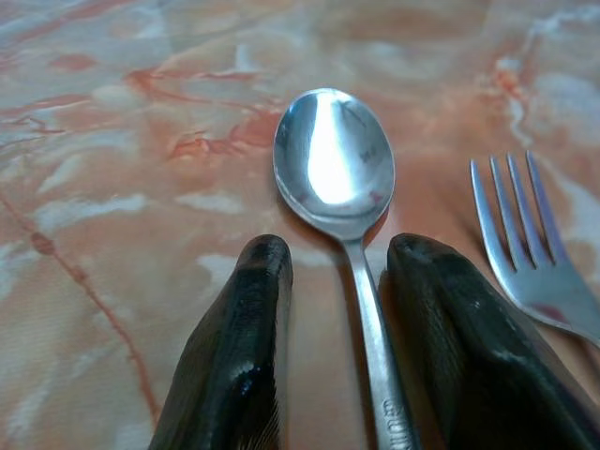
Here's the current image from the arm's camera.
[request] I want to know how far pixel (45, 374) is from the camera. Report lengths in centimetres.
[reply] 8.9 cm
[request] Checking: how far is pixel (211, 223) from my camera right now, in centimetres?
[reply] 11.8 cm
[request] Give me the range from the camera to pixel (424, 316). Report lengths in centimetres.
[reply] 8.2 cm
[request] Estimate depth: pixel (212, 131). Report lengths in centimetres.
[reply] 14.8 cm
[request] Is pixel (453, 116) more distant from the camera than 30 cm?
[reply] no
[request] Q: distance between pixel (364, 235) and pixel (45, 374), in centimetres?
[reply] 8.9 cm
